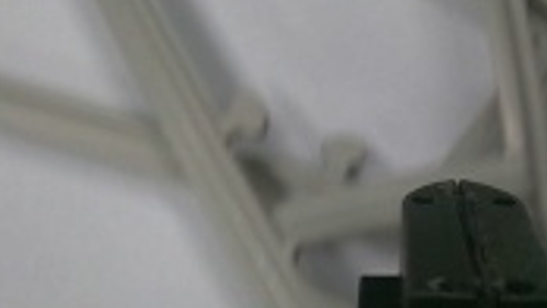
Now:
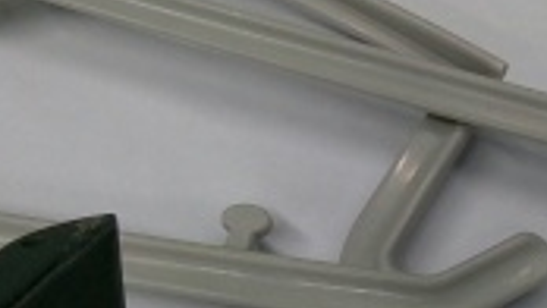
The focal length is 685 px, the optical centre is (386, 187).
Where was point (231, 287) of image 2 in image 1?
[336, 194]
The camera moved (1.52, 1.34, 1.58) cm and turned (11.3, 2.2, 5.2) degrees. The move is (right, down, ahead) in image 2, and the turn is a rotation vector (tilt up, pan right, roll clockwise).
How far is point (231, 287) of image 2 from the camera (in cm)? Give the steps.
Match in image 1: (336, 194)
Lens distortion: small
With the camera's turn undone = (336, 194) rotated by (-11.3, -2.2, -5.2) degrees = (315, 337)
Parallax in x = 315 - 231 = 84 px
Pixels from centre = 315 - 386 = -71 px
Depth = (focal length * move right - pixels from centre * move ahead) / parallax = (685 * 1.52 - (-71) * 1.58) / 84 = (1041.2 - (-112.18)) / 84 = 1153.38 / 84 = 13.7 cm
